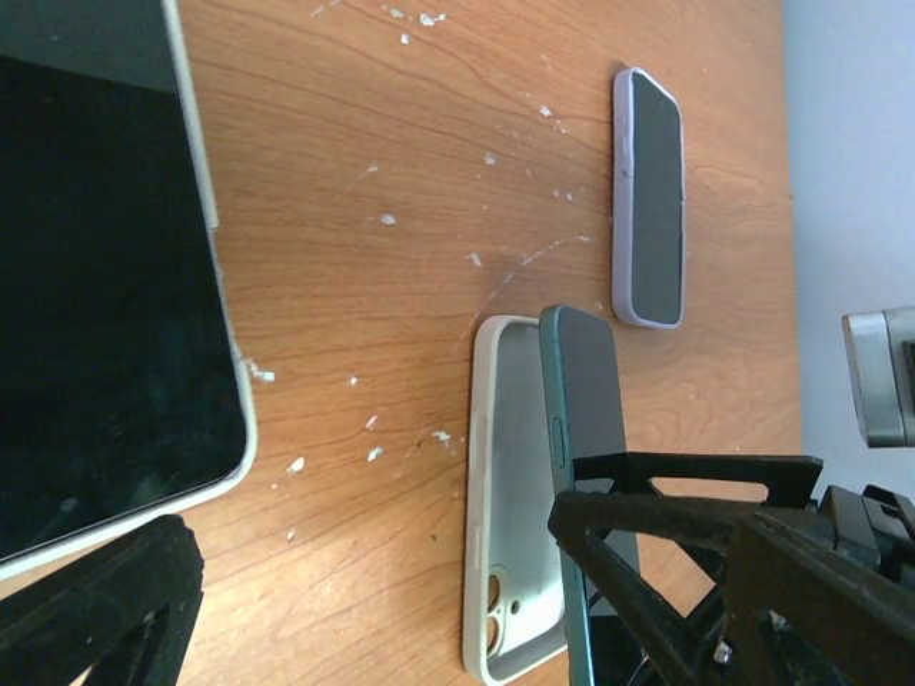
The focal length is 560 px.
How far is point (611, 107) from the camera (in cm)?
32.6
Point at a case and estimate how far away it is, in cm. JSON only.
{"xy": [501, 486], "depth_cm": 23.9}
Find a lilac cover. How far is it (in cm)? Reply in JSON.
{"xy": [654, 202], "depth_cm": 33.8}
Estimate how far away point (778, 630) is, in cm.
8.0
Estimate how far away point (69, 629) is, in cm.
6.5
